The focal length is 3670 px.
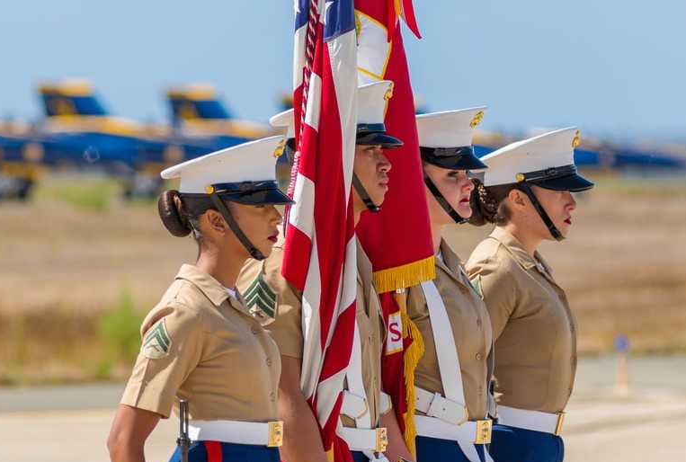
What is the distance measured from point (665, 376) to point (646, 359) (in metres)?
3.97

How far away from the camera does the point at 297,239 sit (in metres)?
10.5

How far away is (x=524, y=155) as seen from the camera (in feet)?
40.5

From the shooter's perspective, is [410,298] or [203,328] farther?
[410,298]

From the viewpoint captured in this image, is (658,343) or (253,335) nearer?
(253,335)

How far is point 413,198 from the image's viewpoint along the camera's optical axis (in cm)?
1128

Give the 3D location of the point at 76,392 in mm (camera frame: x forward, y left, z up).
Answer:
(33966, 2464, -1494)

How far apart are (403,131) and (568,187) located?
1.12 metres

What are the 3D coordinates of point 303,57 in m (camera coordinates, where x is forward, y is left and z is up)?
(11.28, 0.12, 0.54)

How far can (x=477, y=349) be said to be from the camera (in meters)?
11.3

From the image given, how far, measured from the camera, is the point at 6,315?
49.7m

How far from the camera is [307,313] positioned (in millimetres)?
10347

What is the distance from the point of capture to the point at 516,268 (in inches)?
480

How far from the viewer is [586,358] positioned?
41020 mm

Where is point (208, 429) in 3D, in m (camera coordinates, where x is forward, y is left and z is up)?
(9.43, 0.35, -0.51)

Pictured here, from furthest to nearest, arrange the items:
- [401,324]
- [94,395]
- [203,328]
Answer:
1. [94,395]
2. [401,324]
3. [203,328]

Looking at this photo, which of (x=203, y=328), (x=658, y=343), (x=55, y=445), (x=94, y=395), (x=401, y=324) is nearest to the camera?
(x=203, y=328)

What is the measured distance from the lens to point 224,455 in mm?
9419

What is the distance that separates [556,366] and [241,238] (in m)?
2.81

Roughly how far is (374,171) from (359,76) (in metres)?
0.54

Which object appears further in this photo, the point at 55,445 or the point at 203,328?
the point at 55,445

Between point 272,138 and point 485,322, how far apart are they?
1.65 m

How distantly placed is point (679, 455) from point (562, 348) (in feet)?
43.3
